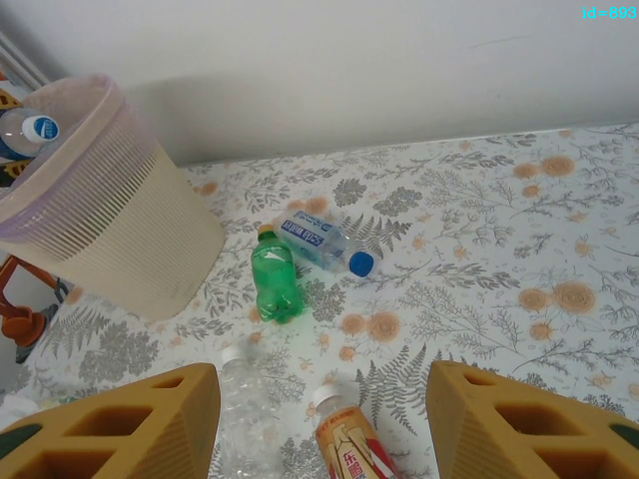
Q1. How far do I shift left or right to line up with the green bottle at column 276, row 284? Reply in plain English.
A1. The TCP must translate sideways to align with the green bottle at column 276, row 284, by 60 millimetres to the left.

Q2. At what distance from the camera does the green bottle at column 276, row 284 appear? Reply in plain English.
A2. The photo places the green bottle at column 276, row 284 at a depth of 528 millimetres.

